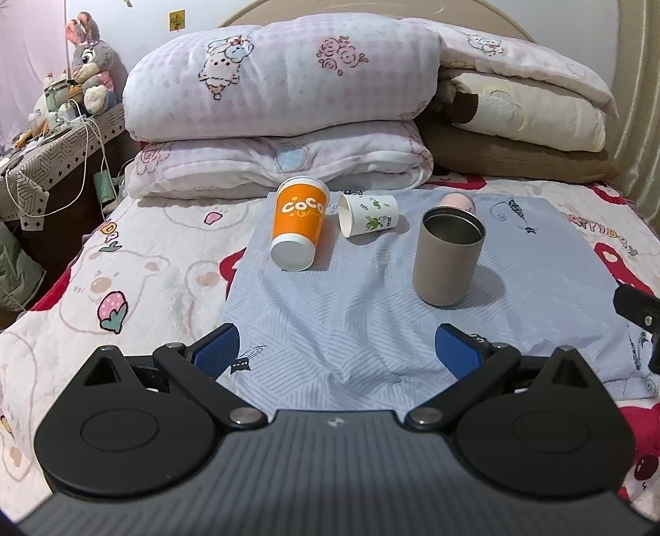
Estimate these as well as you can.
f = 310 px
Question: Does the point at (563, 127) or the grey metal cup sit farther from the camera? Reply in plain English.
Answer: The point at (563, 127) is further.

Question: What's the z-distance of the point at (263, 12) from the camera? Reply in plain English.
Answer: Roughly 77.4 centimetres from the viewpoint.

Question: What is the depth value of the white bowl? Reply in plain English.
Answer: I don't see any white bowl in this image.

